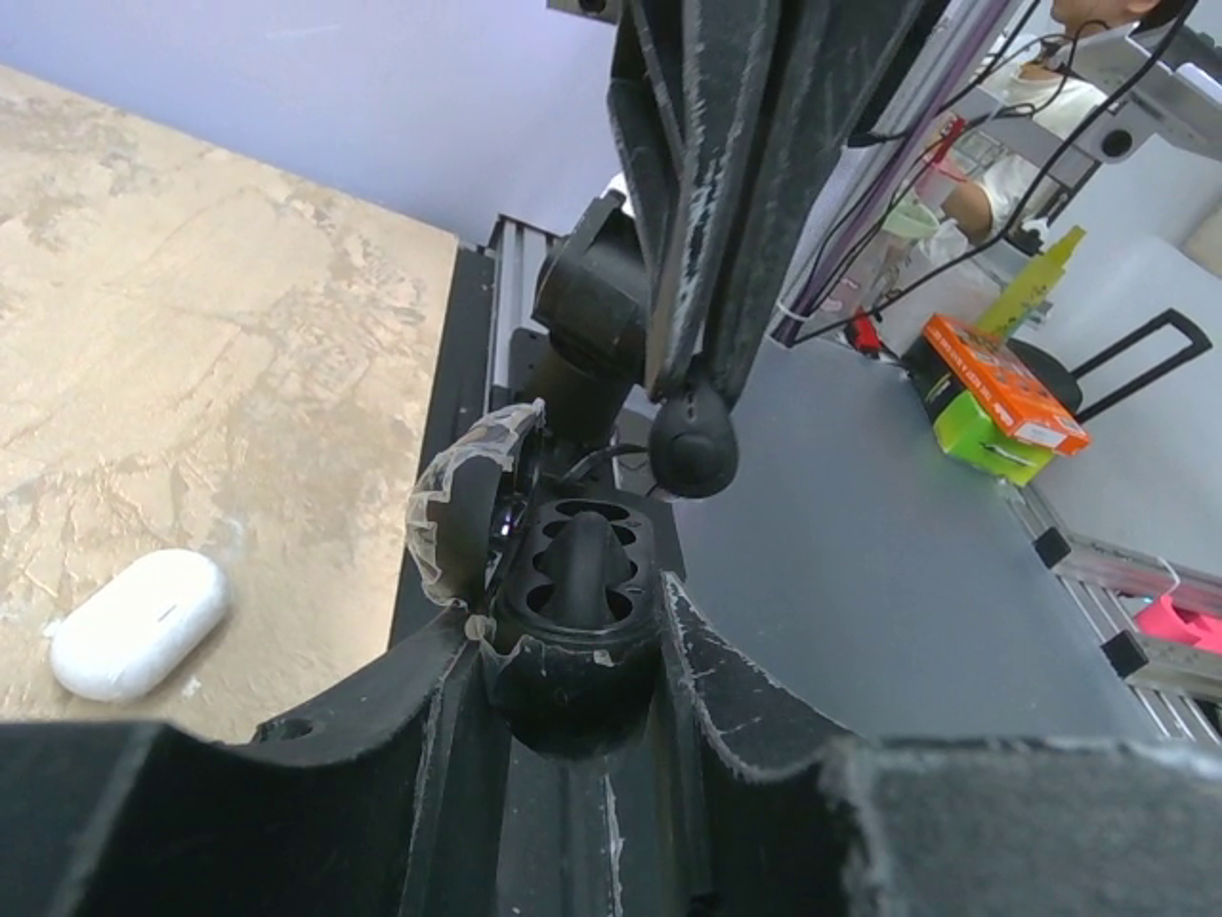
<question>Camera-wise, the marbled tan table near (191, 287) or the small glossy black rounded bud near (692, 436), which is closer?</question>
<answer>The small glossy black rounded bud is closer.</answer>
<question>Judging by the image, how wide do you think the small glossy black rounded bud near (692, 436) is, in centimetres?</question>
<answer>roughly 1.5 cm</answer>
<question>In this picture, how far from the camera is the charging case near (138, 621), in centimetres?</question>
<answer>I'd estimate 27.0 cm.</answer>
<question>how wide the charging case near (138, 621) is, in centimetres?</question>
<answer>3.9 cm, roughly.</answer>
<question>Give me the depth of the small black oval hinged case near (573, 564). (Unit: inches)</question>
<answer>It's about 4.5 in away.</answer>
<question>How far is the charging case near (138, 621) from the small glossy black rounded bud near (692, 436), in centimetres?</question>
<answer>My estimate is 24.6 cm.</answer>
